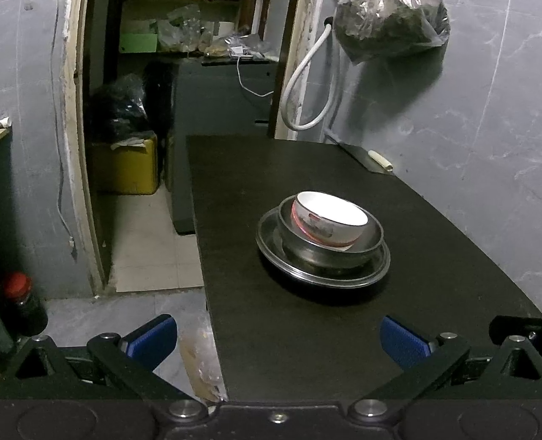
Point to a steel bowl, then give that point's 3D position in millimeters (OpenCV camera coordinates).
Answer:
[372,240], at (118, 23, 353)

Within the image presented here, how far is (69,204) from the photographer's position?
928 millimetres

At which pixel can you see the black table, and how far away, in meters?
(317,347), 0.272 meters

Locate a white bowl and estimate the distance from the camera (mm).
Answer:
(332, 223), 319 mm

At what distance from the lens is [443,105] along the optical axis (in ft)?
1.834

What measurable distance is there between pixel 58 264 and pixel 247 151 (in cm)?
91.0

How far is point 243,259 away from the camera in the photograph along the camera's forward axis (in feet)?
1.207

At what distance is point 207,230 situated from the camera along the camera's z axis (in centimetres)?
40.7

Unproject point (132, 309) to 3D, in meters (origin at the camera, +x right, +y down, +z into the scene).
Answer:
(-0.565, 0.354, 1.148)

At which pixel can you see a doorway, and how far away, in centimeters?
(174, 119), 126.6 centimeters

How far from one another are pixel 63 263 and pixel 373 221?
1.150m

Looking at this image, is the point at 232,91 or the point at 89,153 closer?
the point at 89,153

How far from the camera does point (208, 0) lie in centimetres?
163.7

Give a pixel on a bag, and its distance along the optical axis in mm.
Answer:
(391, 22), 511 mm

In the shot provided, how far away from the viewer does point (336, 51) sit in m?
0.893

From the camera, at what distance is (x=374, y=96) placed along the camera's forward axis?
0.780 m

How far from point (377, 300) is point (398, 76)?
597 millimetres

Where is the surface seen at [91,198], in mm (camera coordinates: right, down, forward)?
(-656, -88, 1017)

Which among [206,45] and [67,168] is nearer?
[67,168]

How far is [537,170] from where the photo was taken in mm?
367

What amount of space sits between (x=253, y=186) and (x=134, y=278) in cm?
99.5

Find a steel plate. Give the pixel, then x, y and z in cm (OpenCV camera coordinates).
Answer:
(271,242), at (0.0, 2.5, 36.0)

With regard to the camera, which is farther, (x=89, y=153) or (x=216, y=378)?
(x=89, y=153)
